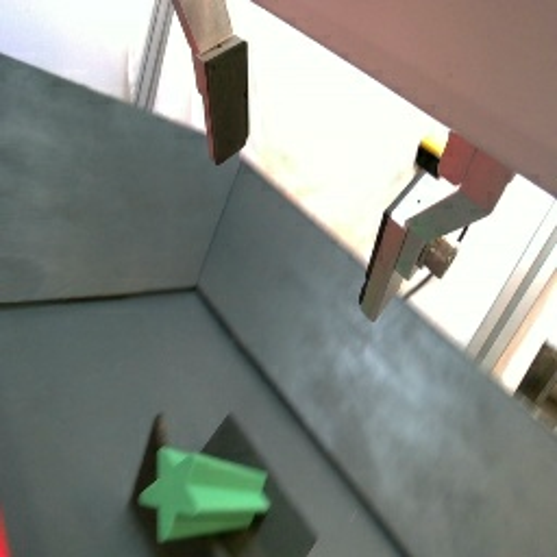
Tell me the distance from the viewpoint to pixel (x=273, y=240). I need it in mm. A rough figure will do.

567 mm.

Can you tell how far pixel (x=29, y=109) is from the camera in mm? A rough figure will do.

382 mm.

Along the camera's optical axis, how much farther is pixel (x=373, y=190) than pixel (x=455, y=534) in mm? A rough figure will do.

236 mm.

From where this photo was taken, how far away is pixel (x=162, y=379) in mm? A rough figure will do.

389 mm.

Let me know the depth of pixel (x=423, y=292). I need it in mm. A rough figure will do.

575 mm.

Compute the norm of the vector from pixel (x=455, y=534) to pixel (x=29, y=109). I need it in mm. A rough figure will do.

594 mm.

